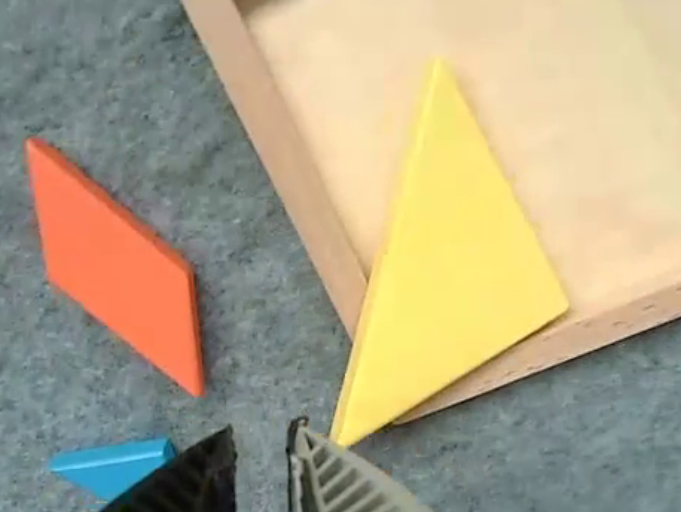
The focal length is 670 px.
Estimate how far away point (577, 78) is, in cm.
15.1
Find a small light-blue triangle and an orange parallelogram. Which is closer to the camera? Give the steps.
Small light-blue triangle: pixel (113, 466), depth ≈ 18.5 cm
Orange parallelogram: pixel (118, 267), depth ≈ 16.3 cm
Depths: 16.3 < 18.5
Closer to the camera: orange parallelogram
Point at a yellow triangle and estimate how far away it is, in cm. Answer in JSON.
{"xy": [452, 277], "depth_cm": 15.8}
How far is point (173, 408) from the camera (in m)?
0.188
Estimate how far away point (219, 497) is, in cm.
11.6
